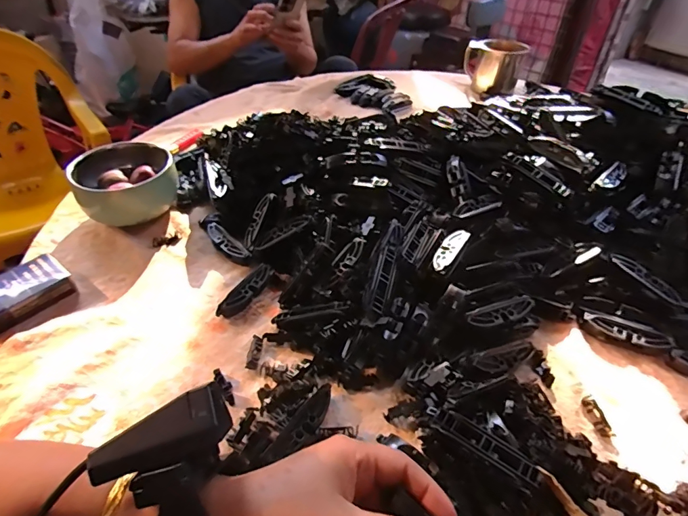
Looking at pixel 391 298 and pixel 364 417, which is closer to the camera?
pixel 364 417

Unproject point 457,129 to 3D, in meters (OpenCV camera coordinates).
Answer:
(0.146, -0.169, 0.571)

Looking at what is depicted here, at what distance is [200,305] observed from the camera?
422mm

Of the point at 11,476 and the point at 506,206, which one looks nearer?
the point at 11,476

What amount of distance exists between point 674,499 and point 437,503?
0.181 m

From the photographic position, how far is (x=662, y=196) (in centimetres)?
51.1

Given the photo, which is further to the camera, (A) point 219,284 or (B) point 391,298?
(A) point 219,284

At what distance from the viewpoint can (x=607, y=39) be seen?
7.856ft

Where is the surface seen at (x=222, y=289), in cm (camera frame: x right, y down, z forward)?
(-13.0, 3.4, 44.0)

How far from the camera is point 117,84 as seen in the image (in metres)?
1.779

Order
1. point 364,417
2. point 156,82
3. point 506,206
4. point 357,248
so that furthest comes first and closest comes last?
point 156,82 > point 506,206 > point 357,248 > point 364,417

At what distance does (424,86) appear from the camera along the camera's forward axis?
0.950 meters

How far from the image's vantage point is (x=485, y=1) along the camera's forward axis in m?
1.824

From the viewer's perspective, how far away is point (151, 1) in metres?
1.561

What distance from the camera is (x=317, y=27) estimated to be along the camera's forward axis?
102.47 inches

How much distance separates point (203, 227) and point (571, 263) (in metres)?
0.411

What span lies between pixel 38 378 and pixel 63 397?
35 mm

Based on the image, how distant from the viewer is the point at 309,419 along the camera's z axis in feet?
1.069

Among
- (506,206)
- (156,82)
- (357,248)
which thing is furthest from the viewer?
(156,82)

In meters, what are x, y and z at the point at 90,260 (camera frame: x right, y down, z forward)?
(-0.290, 0.003, 0.457)

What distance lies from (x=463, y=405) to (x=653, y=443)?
0.150 m

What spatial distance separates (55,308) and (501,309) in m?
0.438

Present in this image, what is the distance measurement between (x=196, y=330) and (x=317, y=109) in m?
0.533
